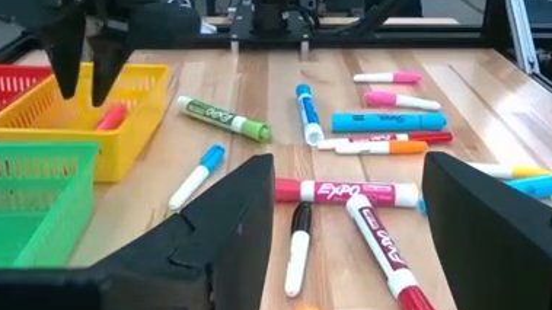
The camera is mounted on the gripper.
Looking at this photo directly, which side of the picture is the yellow bin at x=42, y=118 on, right or left? Answer: Left.
If the green-capped marker at x=211, y=114 is to end up where the blue marker at x=347, y=121 is now, must it go right or left in the camera view? Answer: Right.
